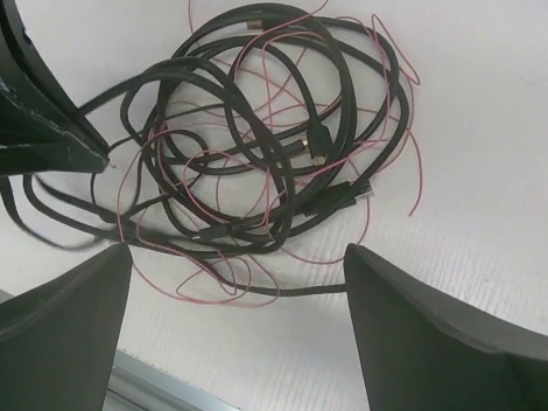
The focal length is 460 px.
Distance of point (393, 335) from the lens?
=> It's 10.5 cm away.
Distance of point (116, 113) from the lens?
=> It's 37.9 cm away.
Distance of point (529, 315) from the lens?
=> It's 29.4 cm away.
Distance of point (436, 314) from the lens?
=> It's 9.0 cm away.
